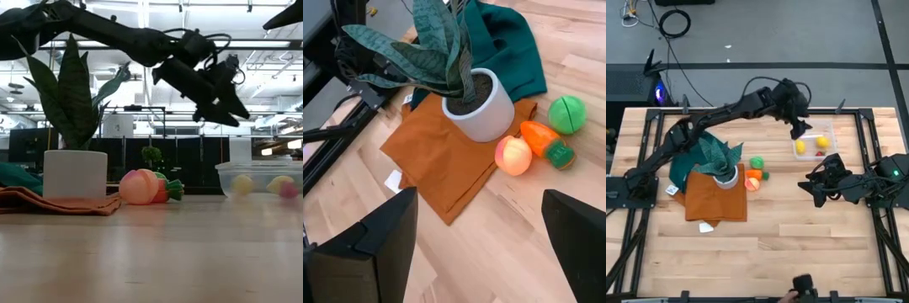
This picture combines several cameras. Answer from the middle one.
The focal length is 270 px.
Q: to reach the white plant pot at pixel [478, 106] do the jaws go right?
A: yes
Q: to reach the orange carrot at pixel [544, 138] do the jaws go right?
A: yes
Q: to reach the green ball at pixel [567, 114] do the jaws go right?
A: yes
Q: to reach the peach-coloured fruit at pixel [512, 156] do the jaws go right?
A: yes
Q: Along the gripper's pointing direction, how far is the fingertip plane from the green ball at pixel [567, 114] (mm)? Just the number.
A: 249
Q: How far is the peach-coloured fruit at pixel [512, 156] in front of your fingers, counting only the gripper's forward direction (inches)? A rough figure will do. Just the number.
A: 10
